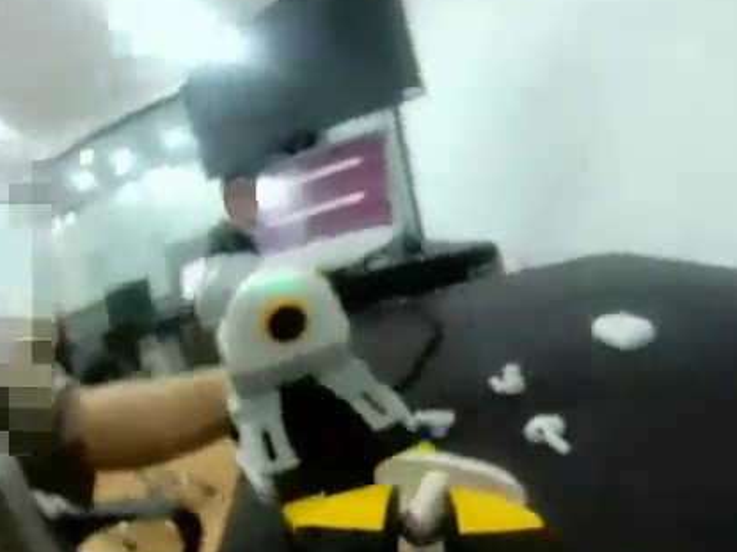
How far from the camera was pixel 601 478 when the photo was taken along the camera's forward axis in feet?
0.467

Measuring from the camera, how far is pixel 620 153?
2.042 feet

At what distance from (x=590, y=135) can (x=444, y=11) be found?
3.207 feet

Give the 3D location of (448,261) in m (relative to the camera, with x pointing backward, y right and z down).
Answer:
(-1.371, 0.293, -0.054)

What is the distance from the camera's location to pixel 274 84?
78.3 centimetres

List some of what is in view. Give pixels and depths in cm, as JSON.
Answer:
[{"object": "open case", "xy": [450, 471], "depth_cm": 11.0}, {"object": "lit monitor", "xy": [327, 194], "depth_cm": 84.0}, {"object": "white earphone", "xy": [427, 506], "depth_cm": 10.4}]

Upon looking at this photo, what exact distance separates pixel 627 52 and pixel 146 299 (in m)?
2.557

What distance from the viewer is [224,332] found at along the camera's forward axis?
0.195 meters

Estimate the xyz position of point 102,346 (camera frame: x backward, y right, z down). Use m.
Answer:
(-1.832, -1.622, 0.363)

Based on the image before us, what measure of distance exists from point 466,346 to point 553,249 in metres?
0.764

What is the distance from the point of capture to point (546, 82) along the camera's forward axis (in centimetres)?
80.9

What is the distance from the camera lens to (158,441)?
28.1 centimetres

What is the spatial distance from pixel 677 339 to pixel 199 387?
42.8 cm

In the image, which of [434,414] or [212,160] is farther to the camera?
[212,160]

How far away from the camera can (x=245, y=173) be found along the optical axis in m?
0.935

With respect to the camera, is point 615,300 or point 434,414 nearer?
point 434,414

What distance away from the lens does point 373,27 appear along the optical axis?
62.8 cm

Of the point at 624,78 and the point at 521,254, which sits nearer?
the point at 624,78
